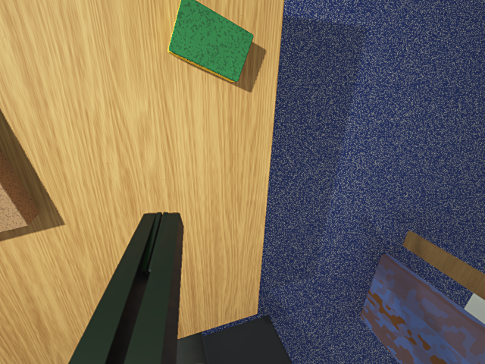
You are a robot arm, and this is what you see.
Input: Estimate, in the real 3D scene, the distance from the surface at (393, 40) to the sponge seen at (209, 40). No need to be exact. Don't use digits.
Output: One hundred forty-nine centimetres.
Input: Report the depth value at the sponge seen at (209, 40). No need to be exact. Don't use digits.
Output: Twenty-seven centimetres.
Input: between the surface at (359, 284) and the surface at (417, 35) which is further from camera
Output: The surface at (359, 284).
